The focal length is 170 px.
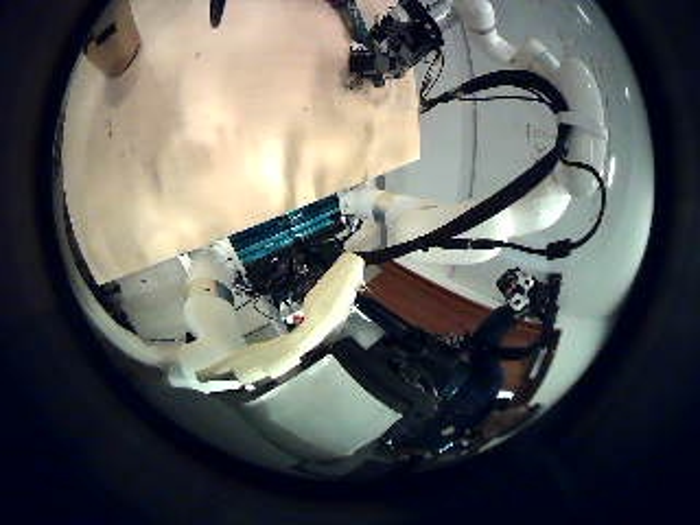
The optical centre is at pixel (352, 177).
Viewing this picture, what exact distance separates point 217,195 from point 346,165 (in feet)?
1.03

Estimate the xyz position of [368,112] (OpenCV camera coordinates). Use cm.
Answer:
(4.8, -19.1, 46.9)

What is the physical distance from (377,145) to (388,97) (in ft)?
0.56

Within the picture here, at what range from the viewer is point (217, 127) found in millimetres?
242

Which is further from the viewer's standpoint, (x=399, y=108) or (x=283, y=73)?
(x=399, y=108)

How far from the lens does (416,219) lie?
0.31 metres

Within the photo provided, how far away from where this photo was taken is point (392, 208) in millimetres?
382

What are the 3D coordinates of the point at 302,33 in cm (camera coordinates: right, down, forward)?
(-11.5, -33.4, 29.8)

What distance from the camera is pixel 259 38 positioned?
0.24 m

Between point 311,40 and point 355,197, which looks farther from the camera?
point 355,197

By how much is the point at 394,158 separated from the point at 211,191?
1.799ft

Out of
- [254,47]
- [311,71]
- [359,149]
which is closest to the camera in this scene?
[254,47]

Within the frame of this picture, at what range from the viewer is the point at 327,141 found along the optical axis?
39.9 cm

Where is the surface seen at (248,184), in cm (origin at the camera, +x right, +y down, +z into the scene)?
(-20.8, 1.5, 29.8)

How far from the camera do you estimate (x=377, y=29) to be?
1.074ft

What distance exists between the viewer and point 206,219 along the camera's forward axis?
0.25m

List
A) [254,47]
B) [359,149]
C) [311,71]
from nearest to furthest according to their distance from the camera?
[254,47]
[311,71]
[359,149]

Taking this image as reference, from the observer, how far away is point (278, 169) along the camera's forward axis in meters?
0.34

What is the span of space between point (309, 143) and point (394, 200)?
0.799ft

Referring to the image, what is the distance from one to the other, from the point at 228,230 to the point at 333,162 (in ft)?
0.95

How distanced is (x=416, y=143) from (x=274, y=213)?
606 mm

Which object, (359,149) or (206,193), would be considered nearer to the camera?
(206,193)

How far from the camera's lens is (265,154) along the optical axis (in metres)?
0.31
